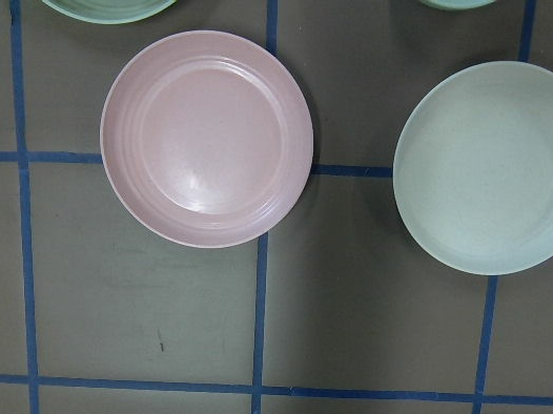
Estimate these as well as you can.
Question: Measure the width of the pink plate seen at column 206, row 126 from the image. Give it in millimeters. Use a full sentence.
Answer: From the image, the width of the pink plate seen at column 206, row 126 is estimated at 198 millimeters.

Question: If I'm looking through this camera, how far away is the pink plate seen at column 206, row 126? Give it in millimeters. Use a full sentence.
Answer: The depth of the pink plate seen at column 206, row 126 is 476 millimeters.

